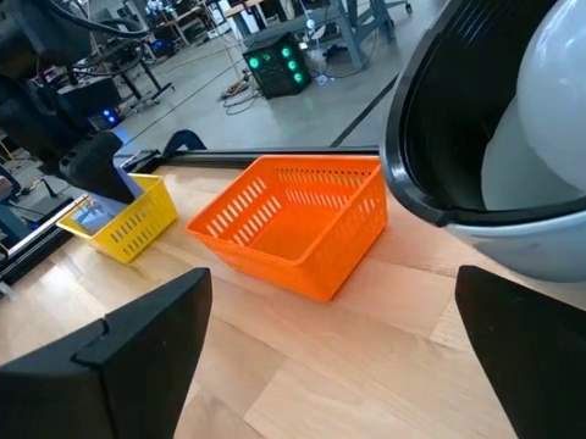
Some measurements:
<question>If you stretched a string from the point at (455, 385) straight to the point at (243, 328), how long would it be in millimetres?</question>
<answer>159 millimeters.</answer>
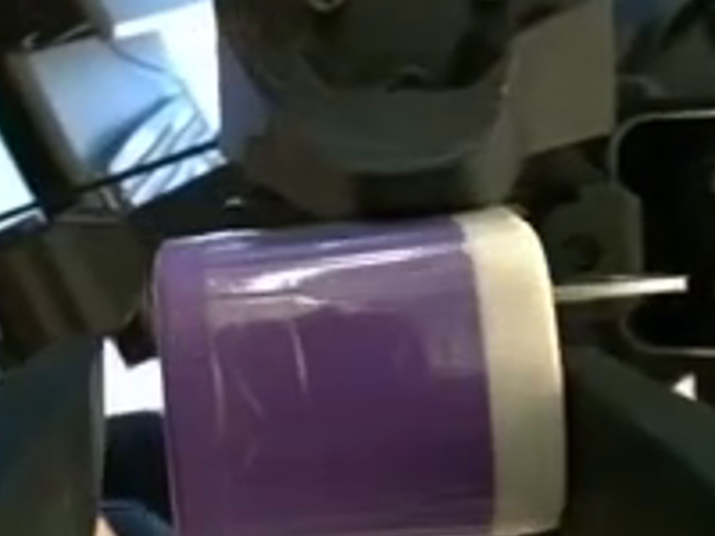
<question>If you stretched a string from the point at (402, 351) straight to the point at (395, 123), how long would it be in millimetres?</question>
<answer>44 millimeters.</answer>
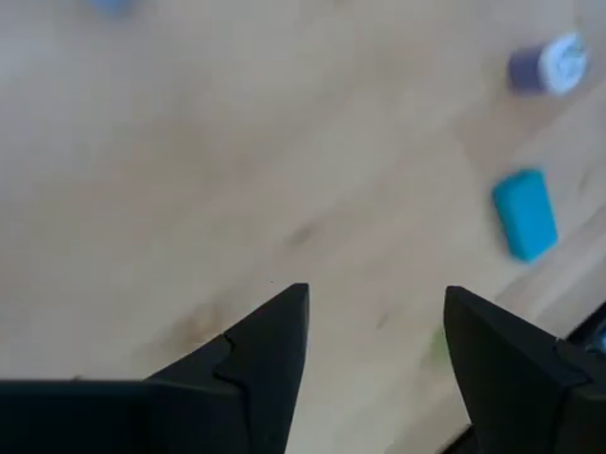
<question>If you stretched a string from the point at (70, 114) straight to the point at (120, 211), how long would it be in millimetres?</question>
<answer>51 millimeters.</answer>
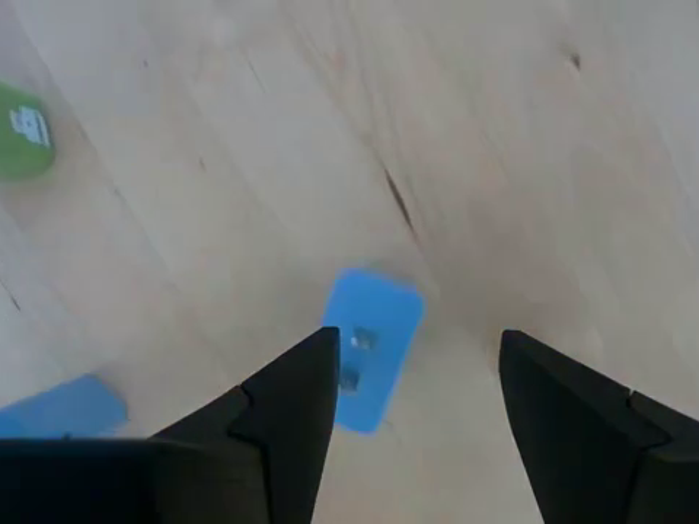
<question>If you stretched a string from the point at (9, 341) straight to the point at (303, 58), how long would it be in millimetres?</question>
<answer>174 millimeters.</answer>
